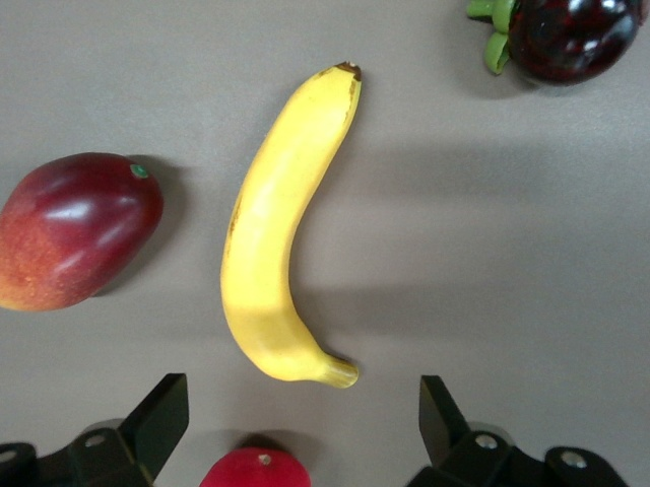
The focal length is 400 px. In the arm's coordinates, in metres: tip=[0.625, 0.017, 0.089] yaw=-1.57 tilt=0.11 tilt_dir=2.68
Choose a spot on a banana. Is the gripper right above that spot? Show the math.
Banana: pixel (295, 156)
Spot straight below the gripper: (319, 316)
Offset right in the picture ~ -0.007 m
Offset up in the picture ~ 0.101 m
Picture right, in the arm's axes = (cos(yaw), sin(yaw)) = (cos(-1.57), sin(-1.57)) = (0.001, -1.000)
Picture up, in the arm's axes = (-sin(yaw), cos(yaw)) = (1.000, 0.001)
Move = offset right * picture right + offset up * picture up = -0.007 * (0.001, -1.000) + 0.101 * (1.000, 0.001) = (0.101, 0.007) m
Goal = tip + move = (0.625, 0.017) + (0.101, 0.007) = (0.726, 0.024) m
Length of the move = sqrt(0.101**2 + 0.007**2) = 0.101 m
Lined up (within 0.02 m)? 0.101 >= 0.02, so no
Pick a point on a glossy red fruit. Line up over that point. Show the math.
Glossy red fruit: pixel (82, 213)
Spot straight below the gripper: (319, 316)
Offset right in the picture ~ -0.112 m
Offset up in the picture ~ 0.076 m
Picture right, in the arm's axes = (cos(yaw), sin(yaw)) = (cos(-1.57), sin(-1.57)) = (0.001, -1.000)
Picture up, in the arm's axes = (-sin(yaw), cos(yaw)) = (1.000, 0.001)
Move = offset right * picture right + offset up * picture up = -0.112 * (0.001, -1.000) + 0.076 * (1.000, 0.001) = (0.076, 0.112) m
Goal = tip + move = (0.625, 0.017) + (0.076, 0.112) = (0.701, 0.129) m
Length of the move = sqrt(0.076**2 + 0.112**2) = 0.135 m
Lined up before moving (within 0.02 m)? 0.135 >= 0.02, so no
